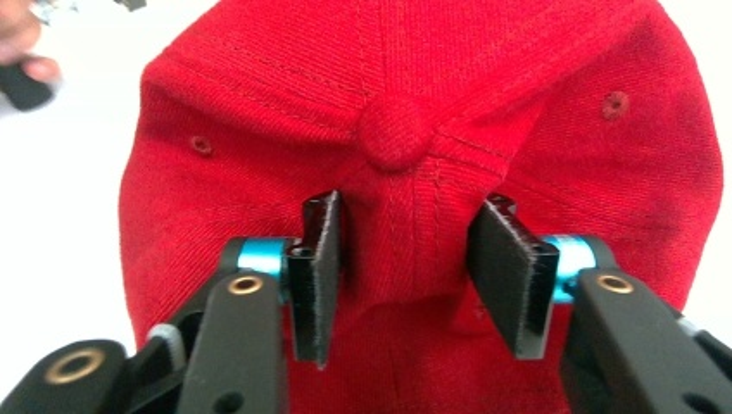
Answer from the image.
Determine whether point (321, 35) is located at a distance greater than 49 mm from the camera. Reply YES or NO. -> YES
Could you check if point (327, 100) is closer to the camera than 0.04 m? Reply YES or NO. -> NO
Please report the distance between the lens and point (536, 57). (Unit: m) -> 0.088 m
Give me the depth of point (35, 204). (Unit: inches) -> 7.6 in
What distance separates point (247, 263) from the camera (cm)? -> 8.0 cm
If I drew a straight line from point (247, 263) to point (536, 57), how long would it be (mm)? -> 81 mm
